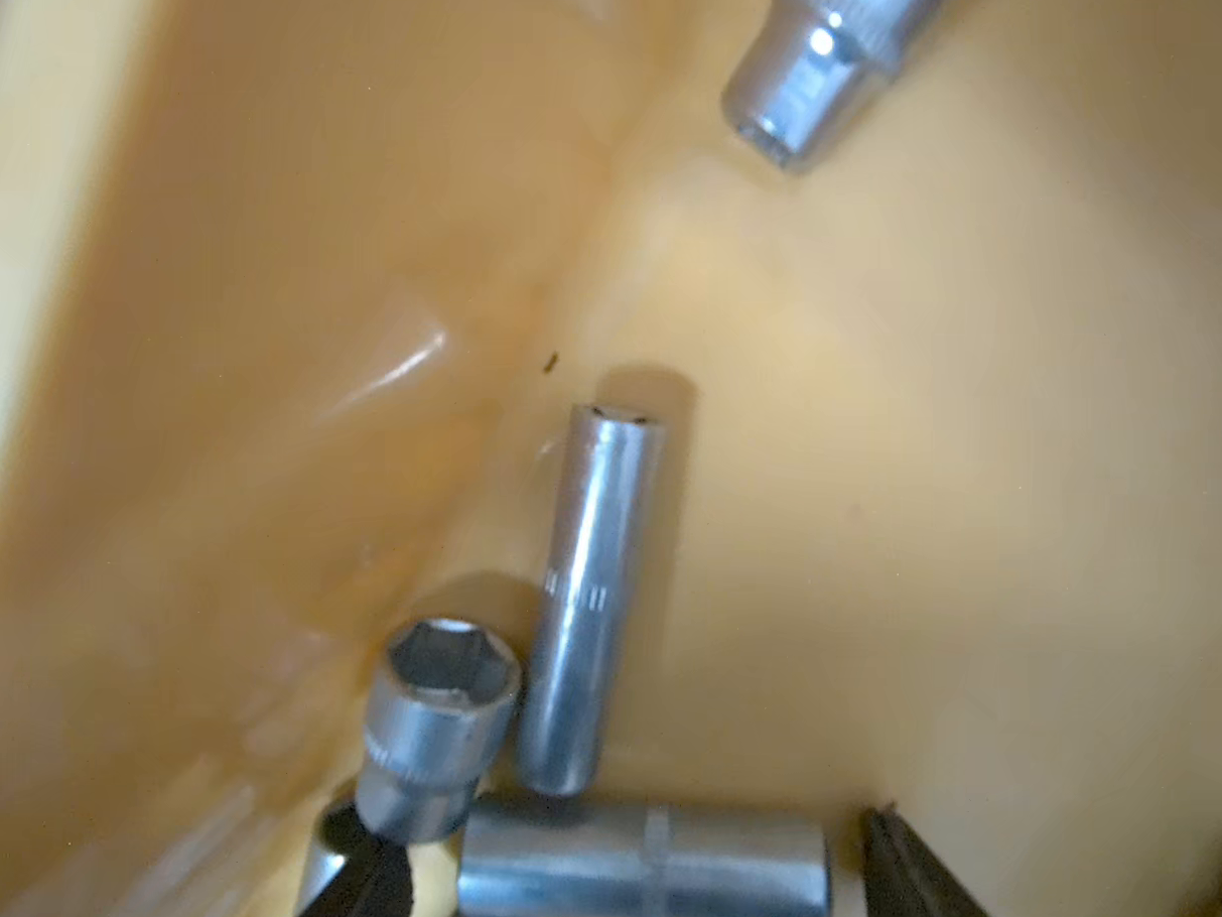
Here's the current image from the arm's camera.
Counting objects from the left edge of the photo, would the long socket @ (644, 871) be counted before the short hex socket @ (440, 731)? no
Which is horizontally closer to the image's left edge, the short hex socket @ (440, 731) or the long socket @ (644, 871)? the short hex socket
If pixels are streamed from the bottom row upward, does the short hex socket @ (440, 731) arrive before the long socket @ (644, 871)? no
